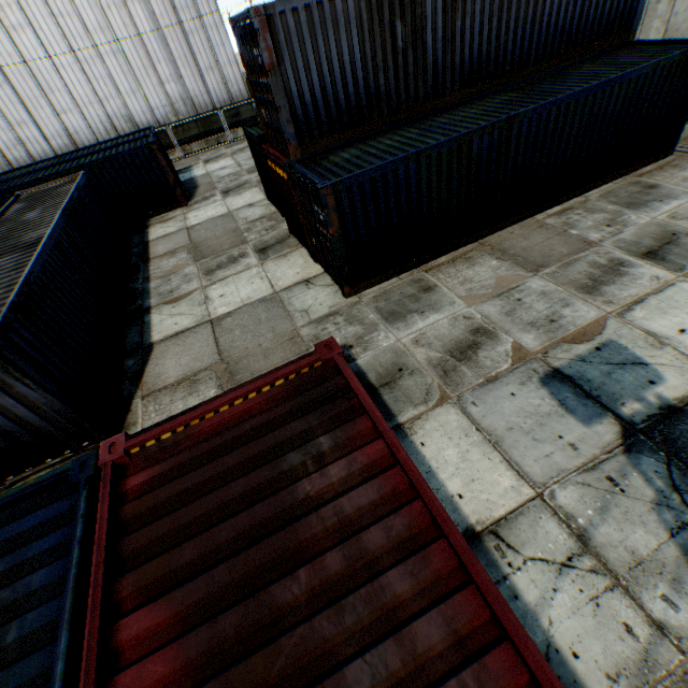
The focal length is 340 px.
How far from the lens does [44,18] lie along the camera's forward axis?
21500 millimetres

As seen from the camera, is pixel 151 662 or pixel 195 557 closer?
pixel 151 662

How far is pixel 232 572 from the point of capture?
2.49 m

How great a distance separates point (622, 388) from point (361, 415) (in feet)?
18.0

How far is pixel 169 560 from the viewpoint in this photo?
104 inches

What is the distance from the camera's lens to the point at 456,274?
9234 mm

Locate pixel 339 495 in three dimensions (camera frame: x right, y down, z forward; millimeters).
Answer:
(-39, 1213, 2762)

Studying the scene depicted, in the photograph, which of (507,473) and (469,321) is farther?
(469,321)

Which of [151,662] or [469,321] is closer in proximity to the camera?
[151,662]

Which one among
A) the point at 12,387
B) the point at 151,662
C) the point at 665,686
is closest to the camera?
the point at 151,662

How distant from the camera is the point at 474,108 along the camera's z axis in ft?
31.9

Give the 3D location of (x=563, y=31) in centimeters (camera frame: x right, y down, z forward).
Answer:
(654, -928, 1023)

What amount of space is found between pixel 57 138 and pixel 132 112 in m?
5.33

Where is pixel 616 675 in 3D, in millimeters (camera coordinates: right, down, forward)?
(2937, 3574, 3707)

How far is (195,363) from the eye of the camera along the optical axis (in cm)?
873

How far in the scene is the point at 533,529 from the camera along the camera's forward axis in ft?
15.7

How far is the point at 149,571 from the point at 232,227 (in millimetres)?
14053

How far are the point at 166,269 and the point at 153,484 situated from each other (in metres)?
11.7

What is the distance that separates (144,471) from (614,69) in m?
14.7

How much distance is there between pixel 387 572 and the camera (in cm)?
231

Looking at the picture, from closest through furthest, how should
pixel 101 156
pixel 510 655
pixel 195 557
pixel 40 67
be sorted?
pixel 510 655 → pixel 195 557 → pixel 101 156 → pixel 40 67

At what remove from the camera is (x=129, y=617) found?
7.94 feet

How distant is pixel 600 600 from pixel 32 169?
85.7 ft
